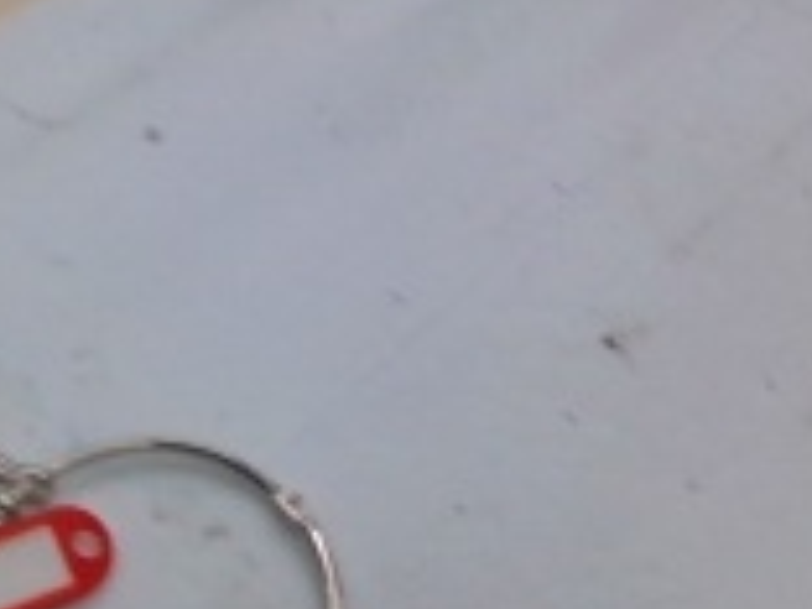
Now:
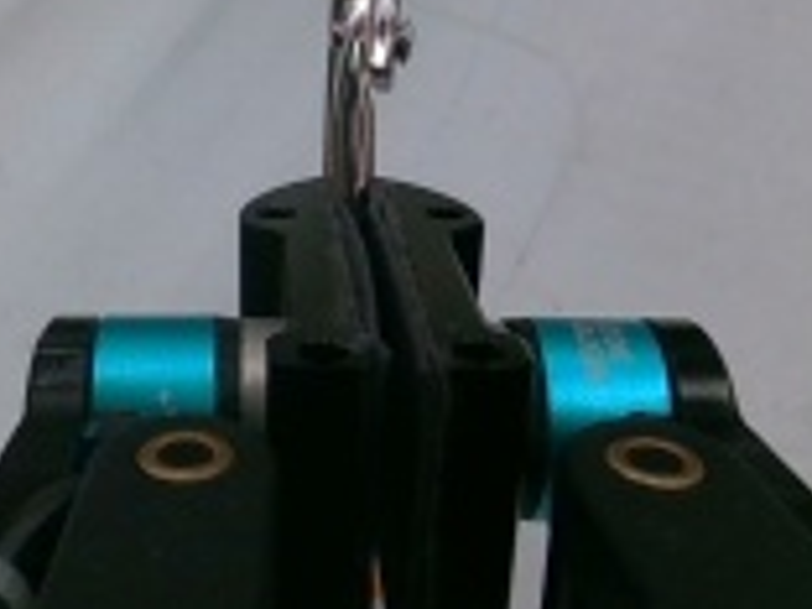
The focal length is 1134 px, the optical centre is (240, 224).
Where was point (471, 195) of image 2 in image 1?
[738, 102]
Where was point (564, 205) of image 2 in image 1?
out of view
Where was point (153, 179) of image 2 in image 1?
[459, 48]
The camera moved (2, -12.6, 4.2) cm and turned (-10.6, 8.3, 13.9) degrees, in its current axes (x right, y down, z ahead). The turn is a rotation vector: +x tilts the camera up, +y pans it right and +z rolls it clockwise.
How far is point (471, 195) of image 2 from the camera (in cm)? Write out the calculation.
In image 1: (738, 102)
Lens distortion: small
Without the rotation = (738, 102) rotated by (10.6, -8.3, -13.9) degrees = (503, -202)
Disparity in y = -202 - 195 = -397 px
Pixels from centre = -202 - 224 = -426 px
Depth = (focal length * move down - pixels from centre * move ahead) / disparity = (1134 * (-12.6) - (-426) * 4.2) / (-397) = (-14288.4 - (-1789.2)) / (-397) = -12499.2 / (-397) = 31.5 cm
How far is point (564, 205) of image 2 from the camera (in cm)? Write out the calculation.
In image 1: out of view, so can't triangulate
Depth by eye: about 31.0 cm
